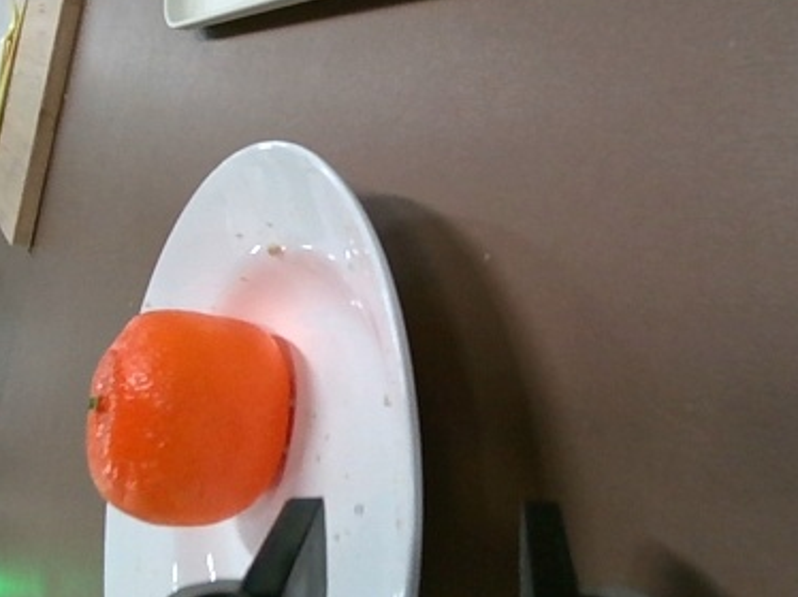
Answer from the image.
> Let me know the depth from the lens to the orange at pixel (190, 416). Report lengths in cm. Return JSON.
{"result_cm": 26.1}
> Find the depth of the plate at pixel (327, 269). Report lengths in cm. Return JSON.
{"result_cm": 26.4}
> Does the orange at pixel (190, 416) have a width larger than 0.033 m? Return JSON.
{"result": true}
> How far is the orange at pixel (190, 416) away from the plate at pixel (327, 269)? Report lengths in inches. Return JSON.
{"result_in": 2.5}
